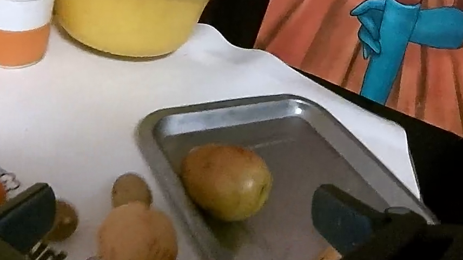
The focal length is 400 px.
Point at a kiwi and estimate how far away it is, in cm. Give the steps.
Position in the image: (132, 191)
Opposite edges: (111, 190), (150, 190)
Apparent size = 150 - 111 = 39 px
Physical size ≈ 2.5 cm
Depth = focal length * physical size / apparent size = 400 * 2.5 / 39 = 25.6 cm
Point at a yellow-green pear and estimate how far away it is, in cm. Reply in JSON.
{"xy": [226, 181], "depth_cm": 24.6}
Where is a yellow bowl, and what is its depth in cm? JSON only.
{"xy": [134, 15], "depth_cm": 38.7}
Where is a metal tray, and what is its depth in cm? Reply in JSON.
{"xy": [294, 110], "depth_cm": 40.6}
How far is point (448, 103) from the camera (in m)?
0.723
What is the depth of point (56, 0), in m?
0.419
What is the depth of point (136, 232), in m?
0.201
